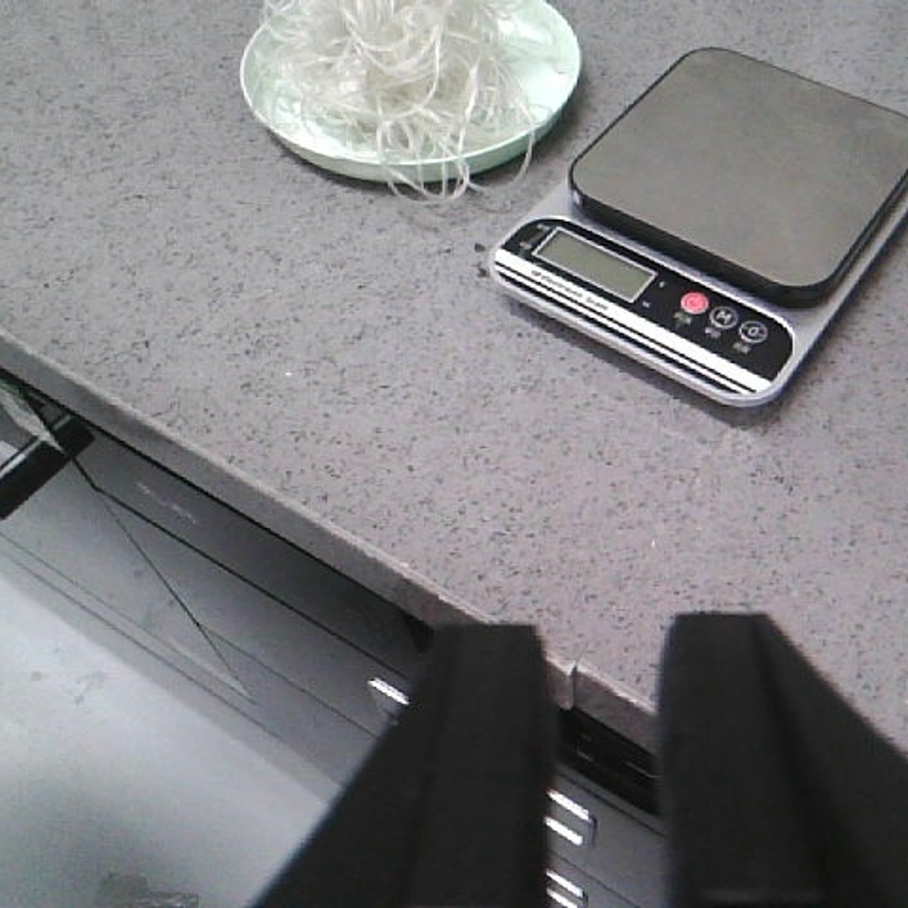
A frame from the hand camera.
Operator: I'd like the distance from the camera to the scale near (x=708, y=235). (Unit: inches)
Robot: Approximately 16.3 inches
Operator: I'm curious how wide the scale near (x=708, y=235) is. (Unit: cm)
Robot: Approximately 14.2 centimeters
